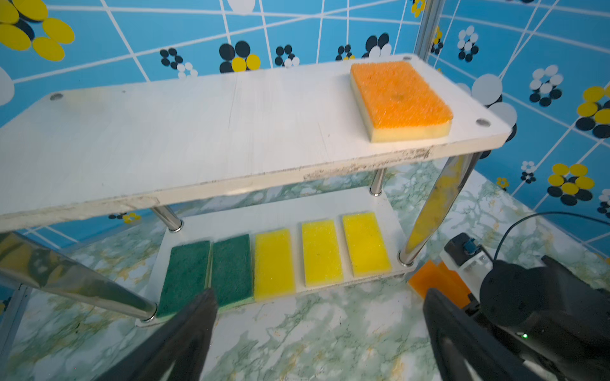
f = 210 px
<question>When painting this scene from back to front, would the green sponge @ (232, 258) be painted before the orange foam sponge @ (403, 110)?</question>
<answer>Yes.</answer>
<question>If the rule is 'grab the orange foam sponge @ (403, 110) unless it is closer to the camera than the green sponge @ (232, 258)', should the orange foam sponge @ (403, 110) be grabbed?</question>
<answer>No.</answer>
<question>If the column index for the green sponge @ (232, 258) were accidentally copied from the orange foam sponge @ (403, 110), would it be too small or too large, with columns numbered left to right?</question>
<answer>Too large.</answer>
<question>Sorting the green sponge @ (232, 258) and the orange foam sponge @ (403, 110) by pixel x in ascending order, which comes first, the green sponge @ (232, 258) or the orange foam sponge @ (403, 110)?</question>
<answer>The green sponge.</answer>
